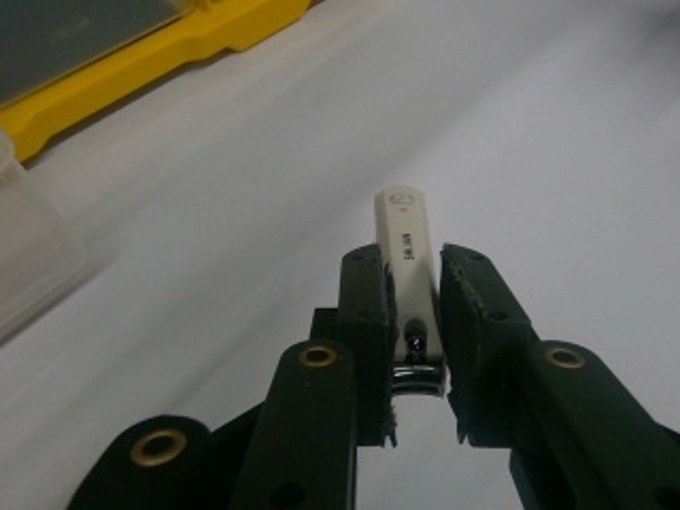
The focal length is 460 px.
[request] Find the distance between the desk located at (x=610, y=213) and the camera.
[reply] 0.231 m
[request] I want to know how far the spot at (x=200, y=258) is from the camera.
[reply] 0.204 m
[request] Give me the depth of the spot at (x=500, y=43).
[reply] 0.294 m
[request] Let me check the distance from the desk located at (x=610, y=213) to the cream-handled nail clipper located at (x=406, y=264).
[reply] 0.177 m
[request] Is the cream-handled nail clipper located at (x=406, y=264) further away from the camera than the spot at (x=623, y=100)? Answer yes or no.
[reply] no
